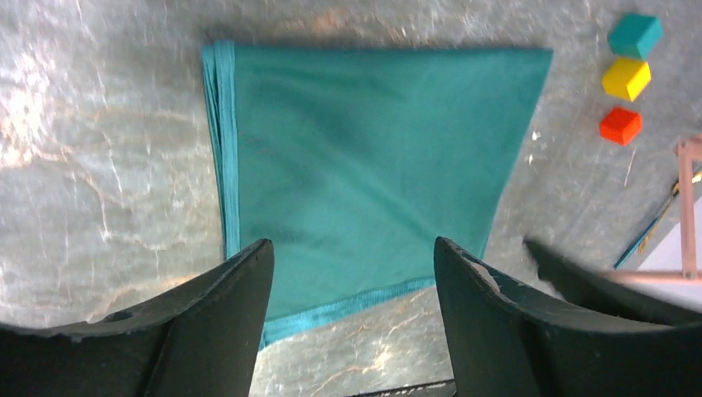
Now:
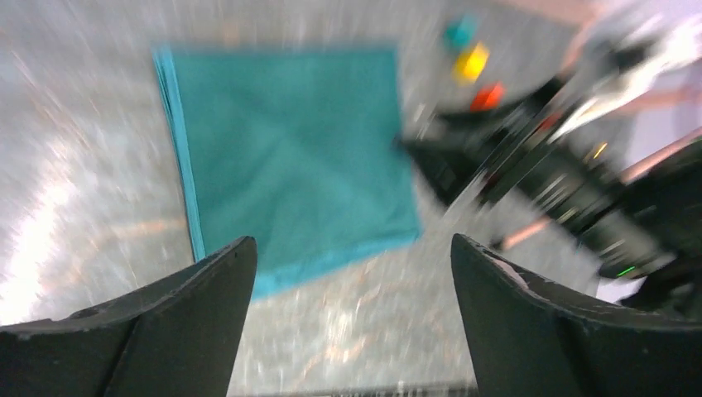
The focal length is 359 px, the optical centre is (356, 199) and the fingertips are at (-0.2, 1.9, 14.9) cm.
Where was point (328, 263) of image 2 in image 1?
[373, 299]
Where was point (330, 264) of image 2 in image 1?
[375, 300]
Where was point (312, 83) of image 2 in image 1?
[422, 93]
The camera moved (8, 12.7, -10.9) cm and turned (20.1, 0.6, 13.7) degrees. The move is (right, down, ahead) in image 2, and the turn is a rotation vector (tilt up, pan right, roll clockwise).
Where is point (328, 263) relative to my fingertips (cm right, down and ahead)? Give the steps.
Match in image 1: (373, 299)
Lens distortion: small
With the camera's turn undone = (373, 299) rotated by (-20.1, -0.6, -13.7) degrees = (416, 447)
Parallax in y = 447 − 263 = 184 px
Pixels from centre = 447 − 199 = 248 px
Depth = (focal length × move down − pixels from centre × move ahead) ÷ parallax = (359 × 12.7 − 248 × (-10.9)) ÷ 184 = (4559.3 − (-2703.2)) ÷ 184 = 7262.5 ÷ 184 = 39.5 cm
Right of the camera = (x − centre x) × depth ÷ focal length = (328 − 356) × 39.5 ÷ 359 = -3.1 cm
Down from the camera = (y − centre y) × depth ÷ focal length = (263 − 199) × 39.5 ÷ 359 = 7.0 cm
Offset = (right, down, depth) − fingertips = (-3.1, 7.0, 39.5) − (-0.2, 1.9, 14.9) = (-2.9, 5.1, 24.6) cm
Between the fingers? no
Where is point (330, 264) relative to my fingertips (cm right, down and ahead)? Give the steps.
Match in image 1: (375, 300)
Lens distortion: small
With the camera's turn undone = (375, 300) rotated by (-20.1, -0.6, -13.7) degrees = (419, 447)
Parallax in y = 447 − 264 = 183 px
Pixels from centre = 447 − 199 = 248 px
Depth = (focal length × move down − pixels from centre × move ahead) ÷ parallax = (359 × 12.7 − 248 × (-10.9)) ÷ 183 = (4559.3 − (-2703.2)) ÷ 183 = 7262.5 ÷ 183 = 39.7 cm
Right of the camera = (x − centre x) × depth ÷ focal length = (330 − 356) × 39.7 ÷ 359 = -2.9 cm
Down from the camera = (y − centre y) × depth ÷ focal length = (264 − 199) × 39.7 ÷ 359 = 7.2 cm
Offset = (right, down, depth) − fingertips = (-2.9, 7.2, 39.7) − (-0.2, 1.9, 14.9) = (-2.7, 5.3, 24.8) cm
Between the fingers? no
